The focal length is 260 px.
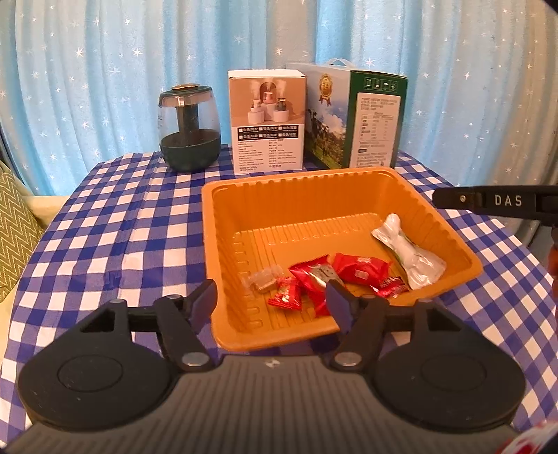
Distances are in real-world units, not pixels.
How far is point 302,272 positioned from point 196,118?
0.366m

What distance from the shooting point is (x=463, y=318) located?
0.749 ft

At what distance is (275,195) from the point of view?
0.331 meters

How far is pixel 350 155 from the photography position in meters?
0.420

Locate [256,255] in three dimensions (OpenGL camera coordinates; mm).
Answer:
(-20, -40, -311)

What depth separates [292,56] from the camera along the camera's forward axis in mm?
544

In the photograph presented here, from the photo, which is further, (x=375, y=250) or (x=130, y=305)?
(x=375, y=250)

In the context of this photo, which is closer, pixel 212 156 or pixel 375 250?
pixel 375 250

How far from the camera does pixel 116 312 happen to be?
0.252 ft

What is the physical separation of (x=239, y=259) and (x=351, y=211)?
178 millimetres

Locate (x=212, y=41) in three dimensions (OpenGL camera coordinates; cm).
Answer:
(-16.6, 49.9, -58.5)

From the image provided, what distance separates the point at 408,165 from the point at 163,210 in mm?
522

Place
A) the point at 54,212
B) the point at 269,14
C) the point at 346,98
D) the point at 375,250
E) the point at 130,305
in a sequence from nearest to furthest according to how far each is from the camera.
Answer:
1. the point at 130,305
2. the point at 375,250
3. the point at 346,98
4. the point at 269,14
5. the point at 54,212

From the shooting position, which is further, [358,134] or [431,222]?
[358,134]

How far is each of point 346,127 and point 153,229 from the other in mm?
331

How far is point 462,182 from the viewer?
0.788 m

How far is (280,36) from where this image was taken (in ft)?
1.688

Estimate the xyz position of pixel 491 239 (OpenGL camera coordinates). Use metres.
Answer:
(0.379, -0.030, -0.334)

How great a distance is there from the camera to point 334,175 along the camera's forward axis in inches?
13.37

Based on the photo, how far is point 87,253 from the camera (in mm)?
300

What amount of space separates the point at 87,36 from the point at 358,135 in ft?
2.853

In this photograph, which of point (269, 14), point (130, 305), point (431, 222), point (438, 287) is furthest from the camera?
point (269, 14)

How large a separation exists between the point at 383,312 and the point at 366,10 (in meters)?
0.747
